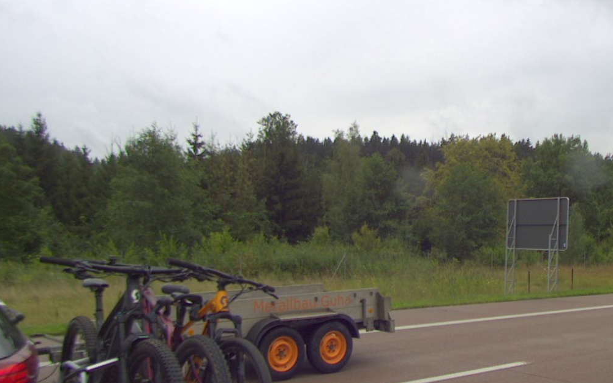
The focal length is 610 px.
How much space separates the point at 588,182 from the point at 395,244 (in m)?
31.6

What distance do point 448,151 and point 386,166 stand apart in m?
14.1

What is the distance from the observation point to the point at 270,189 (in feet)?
199

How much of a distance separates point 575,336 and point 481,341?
5.98 ft

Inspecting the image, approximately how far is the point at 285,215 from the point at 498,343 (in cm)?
5162

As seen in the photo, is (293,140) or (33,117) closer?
(293,140)

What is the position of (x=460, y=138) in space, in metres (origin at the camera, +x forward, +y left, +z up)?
(57.99, -14.86, 5.07)

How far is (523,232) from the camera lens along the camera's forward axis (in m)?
24.2

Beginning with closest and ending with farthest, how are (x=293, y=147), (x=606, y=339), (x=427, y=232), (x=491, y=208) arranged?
(x=606, y=339), (x=491, y=208), (x=427, y=232), (x=293, y=147)

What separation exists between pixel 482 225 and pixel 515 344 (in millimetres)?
40533

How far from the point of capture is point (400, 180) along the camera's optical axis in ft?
152

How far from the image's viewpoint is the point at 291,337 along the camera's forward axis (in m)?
7.20

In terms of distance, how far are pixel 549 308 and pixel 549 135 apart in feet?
175

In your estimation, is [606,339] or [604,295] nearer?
[606,339]

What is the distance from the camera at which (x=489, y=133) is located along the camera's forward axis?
180 ft

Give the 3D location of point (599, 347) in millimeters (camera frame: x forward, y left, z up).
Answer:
(8643, -4488, -2277)

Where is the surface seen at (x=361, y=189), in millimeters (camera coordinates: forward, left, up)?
(45061, -4060, 173)

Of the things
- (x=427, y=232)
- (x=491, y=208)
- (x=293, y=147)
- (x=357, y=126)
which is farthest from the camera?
(x=293, y=147)

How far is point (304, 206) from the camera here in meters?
62.1

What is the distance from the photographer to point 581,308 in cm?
1454

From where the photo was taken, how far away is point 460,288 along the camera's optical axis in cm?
2211

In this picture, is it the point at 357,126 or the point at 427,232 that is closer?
the point at 427,232

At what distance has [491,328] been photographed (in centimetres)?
1117
